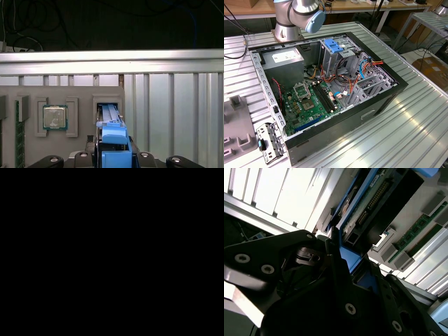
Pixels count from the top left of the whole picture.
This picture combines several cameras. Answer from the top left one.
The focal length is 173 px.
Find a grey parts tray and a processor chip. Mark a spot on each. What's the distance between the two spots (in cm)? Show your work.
Grey parts tray: at (82, 94), depth ≈ 26.7 cm
Processor chip: at (55, 117), depth ≈ 25.5 cm
Difference across the image ≈ 5.2 cm
Depth difference = 26.7 − 25.5 = 1.2 cm
Distance = √(difference across the image² + depth difference²) = √(5.2² + 1.2²) = 5.3 cm
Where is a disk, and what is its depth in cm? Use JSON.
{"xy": [112, 137], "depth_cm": 12.4}
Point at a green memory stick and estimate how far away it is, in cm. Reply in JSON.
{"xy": [17, 135], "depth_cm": 24.5}
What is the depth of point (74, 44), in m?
1.10
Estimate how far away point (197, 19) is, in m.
1.10
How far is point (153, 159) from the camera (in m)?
0.10
